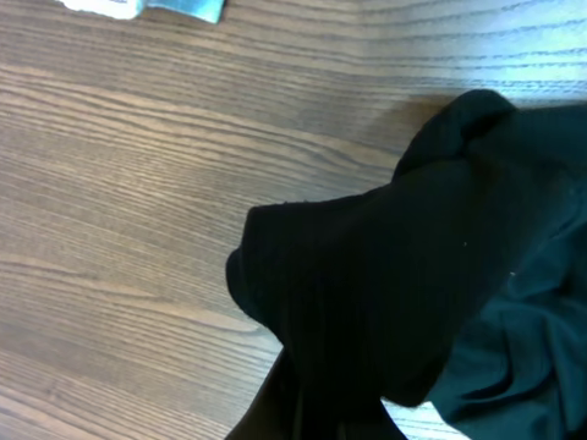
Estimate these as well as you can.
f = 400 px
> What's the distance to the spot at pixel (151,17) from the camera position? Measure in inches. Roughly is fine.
around 11 in
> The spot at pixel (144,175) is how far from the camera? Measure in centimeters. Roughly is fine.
around 31 cm
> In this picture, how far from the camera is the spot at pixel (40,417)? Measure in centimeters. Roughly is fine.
around 45 cm
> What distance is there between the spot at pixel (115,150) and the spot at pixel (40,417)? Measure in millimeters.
around 329 mm
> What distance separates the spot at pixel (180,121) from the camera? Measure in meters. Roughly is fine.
around 0.29 m
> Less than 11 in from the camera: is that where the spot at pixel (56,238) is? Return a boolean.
false
